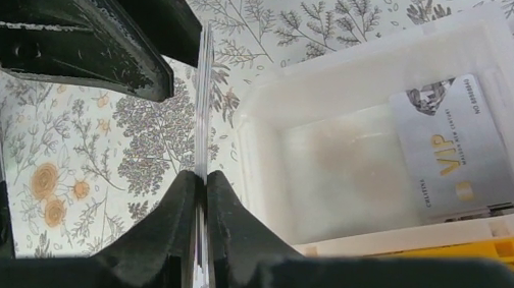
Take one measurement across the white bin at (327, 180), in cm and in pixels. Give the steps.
Real size ≈ 11.7 cm
Edges: (366, 43), (429, 246)
Size in pixels = √((429 - 366)² + (246 - 43)²) = 213 px
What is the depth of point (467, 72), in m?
0.288
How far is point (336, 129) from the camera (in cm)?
33.1
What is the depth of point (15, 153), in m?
0.504
